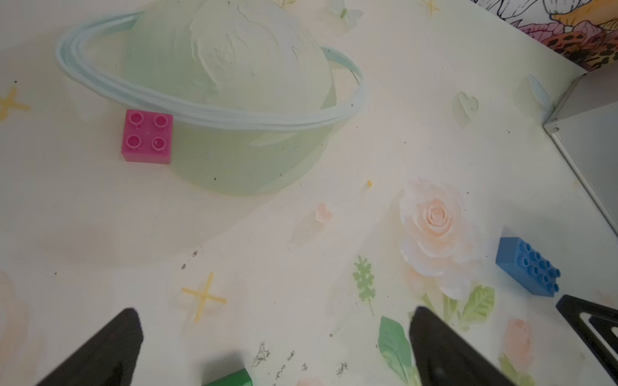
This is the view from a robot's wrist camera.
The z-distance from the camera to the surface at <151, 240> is 19.3 centimetres.
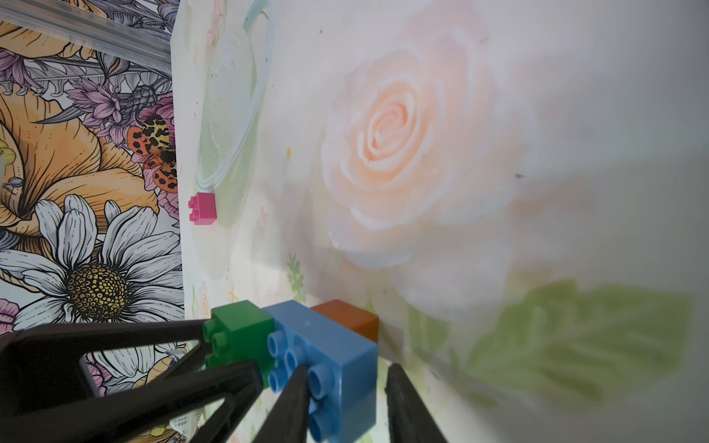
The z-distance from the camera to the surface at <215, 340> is 11.2 centimetres.
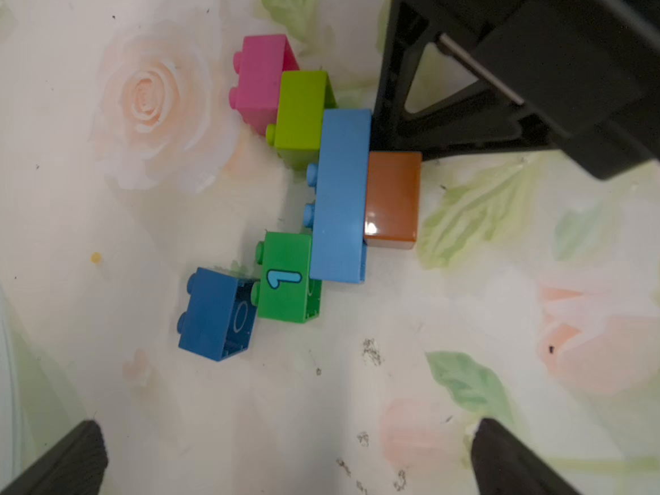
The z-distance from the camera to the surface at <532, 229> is 16.7 centimetres.
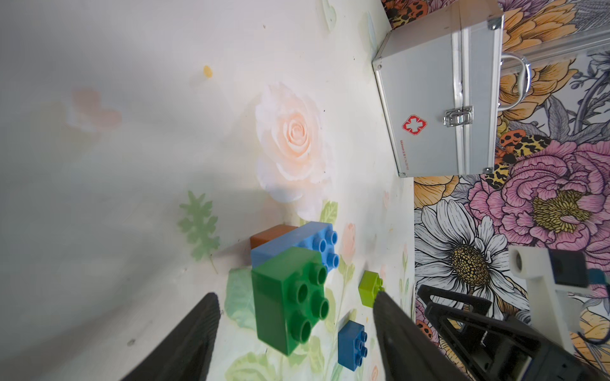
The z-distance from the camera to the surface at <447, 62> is 31.8 centimetres.
